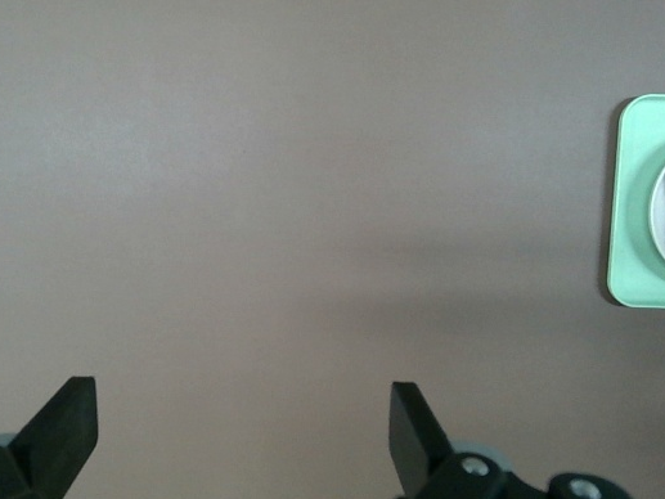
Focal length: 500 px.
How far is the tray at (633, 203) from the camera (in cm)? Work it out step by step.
Real size: about 26.5 cm
Edge pixels: (645, 95), (645, 306)
Size in pixels = 306 - 95 = 211 px
Distance = focal length * real size / size in pixels = 500 * 26.5 / 211 = 62.8 cm
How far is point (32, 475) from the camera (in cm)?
11.5
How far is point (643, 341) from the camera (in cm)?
63.6
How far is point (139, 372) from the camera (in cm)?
64.8
